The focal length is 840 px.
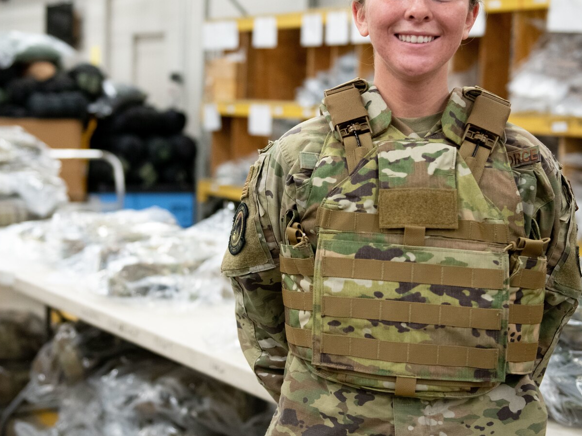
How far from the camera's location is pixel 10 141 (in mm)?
4019

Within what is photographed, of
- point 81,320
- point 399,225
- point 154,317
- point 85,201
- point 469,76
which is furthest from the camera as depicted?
point 85,201

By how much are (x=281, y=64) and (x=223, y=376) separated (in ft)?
15.5

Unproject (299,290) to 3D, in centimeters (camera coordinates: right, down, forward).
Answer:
(1, 11, 125)

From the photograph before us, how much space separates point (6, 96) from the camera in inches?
258

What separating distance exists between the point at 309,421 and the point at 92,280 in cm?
153

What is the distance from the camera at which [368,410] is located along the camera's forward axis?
1.20m

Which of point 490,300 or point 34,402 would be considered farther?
point 34,402

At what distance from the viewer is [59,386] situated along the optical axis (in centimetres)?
290

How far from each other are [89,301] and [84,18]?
9122 mm

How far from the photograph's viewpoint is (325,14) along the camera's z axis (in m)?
5.25

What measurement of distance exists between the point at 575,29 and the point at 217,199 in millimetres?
3643

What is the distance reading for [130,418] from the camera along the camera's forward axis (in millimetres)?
2520

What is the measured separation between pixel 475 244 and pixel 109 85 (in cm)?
664

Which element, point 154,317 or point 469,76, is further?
point 469,76

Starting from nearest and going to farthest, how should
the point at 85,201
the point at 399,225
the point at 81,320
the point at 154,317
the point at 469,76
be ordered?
the point at 399,225 → the point at 154,317 → the point at 81,320 → the point at 469,76 → the point at 85,201

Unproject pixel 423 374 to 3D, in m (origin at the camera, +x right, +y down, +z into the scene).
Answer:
(0.18, 0.22, 1.17)

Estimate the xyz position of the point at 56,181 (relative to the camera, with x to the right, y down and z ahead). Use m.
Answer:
(-1.09, -0.17, 3.86)

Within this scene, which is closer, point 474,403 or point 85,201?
point 474,403

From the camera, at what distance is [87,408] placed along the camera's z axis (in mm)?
2735

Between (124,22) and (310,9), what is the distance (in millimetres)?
5196

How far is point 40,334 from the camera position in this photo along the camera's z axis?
12.4 feet

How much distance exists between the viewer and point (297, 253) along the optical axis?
124 cm
